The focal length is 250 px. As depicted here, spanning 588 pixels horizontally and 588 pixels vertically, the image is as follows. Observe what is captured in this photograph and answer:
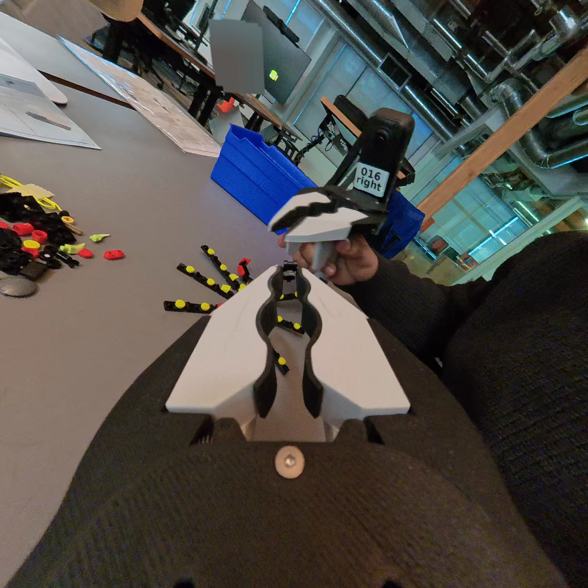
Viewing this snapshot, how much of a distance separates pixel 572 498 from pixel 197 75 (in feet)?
9.938

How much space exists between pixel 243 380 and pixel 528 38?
4311 mm

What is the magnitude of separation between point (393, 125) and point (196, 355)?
0.269m

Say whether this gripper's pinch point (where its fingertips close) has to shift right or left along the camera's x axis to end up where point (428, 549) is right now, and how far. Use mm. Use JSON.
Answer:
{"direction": "right", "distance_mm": 22}

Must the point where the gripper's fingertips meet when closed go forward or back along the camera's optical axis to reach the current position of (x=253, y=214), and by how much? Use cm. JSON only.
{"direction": "forward", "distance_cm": 35.0}

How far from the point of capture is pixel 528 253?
30.6 cm

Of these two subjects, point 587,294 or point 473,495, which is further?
point 587,294

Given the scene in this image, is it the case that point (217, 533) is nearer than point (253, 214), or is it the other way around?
point (217, 533)

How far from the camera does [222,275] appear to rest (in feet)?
0.982

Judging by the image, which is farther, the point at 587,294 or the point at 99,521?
the point at 587,294

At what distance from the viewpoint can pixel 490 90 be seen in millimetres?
3033

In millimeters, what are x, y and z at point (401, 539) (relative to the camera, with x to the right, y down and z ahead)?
(18, 40, 41)

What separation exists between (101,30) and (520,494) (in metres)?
4.109

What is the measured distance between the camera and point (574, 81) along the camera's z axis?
195.4 cm

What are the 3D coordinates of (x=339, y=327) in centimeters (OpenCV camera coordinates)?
(1.7, 1.2, 9.0)

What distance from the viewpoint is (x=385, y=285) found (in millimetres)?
364

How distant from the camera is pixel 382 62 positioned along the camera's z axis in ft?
15.064

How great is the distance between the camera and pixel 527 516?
158 millimetres

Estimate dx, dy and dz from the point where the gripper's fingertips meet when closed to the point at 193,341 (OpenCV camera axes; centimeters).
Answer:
(-3.4, 3.1, -6.9)

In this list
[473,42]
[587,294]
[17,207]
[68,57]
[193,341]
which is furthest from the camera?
[473,42]

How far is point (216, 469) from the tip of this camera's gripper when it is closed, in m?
0.116

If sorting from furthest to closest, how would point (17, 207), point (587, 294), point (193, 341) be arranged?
point (587, 294) → point (17, 207) → point (193, 341)

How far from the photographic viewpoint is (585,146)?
2.446m

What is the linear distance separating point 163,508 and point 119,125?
0.519 m

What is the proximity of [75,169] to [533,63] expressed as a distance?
441.8 centimetres

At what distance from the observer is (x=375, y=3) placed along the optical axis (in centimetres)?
350.6

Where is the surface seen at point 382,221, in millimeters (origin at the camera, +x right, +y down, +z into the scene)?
(90, -73, 250)
